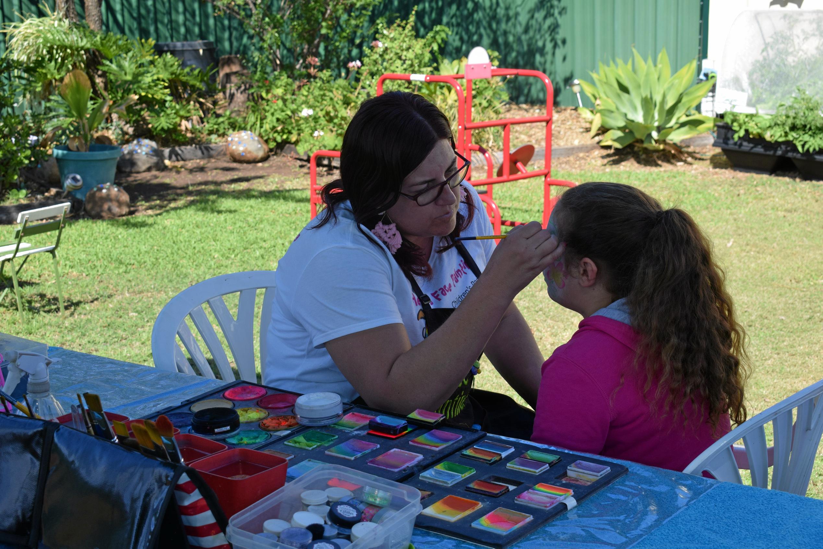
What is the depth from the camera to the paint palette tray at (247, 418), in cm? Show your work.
Opposite edges: (145, 416), (305, 427)
Physical size across the line of sight ≈ 31.1 cm
Apparent size = √((305 - 145)² + (427 - 416)²) = 160 px
Focal length ≈ 800 px
Depth = focal length · physical size / apparent size = 800 · 31.1 / 160 = 155.5 cm
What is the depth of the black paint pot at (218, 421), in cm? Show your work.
Opposite edges: (191, 422), (240, 423)
Physical size across the line of sight ≈ 8.7 cm
Apparent size = √((240 - 191)² + (423 - 422)²) = 49 px
Depth = focal length · physical size / apparent size = 800 · 8.7 / 49 = 142.0 cm
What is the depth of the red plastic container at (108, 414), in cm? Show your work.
Opposite edges: (56, 418), (128, 416)
Physical size across the line of sight ≈ 11.4 cm
Apparent size = √((128 - 56)² + (418 - 416)²) = 72 px
Depth = focal length · physical size / apparent size = 800 · 11.4 / 72 = 126.7 cm
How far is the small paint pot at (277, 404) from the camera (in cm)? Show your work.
Opposite edges: (257, 403), (296, 400)
Physical size across the line of sight ≈ 7.7 cm
Apparent size = √((296 - 257)² + (403 - 400)²) = 39 px
Depth = focal length · physical size / apparent size = 800 · 7.7 / 39 = 157.9 cm
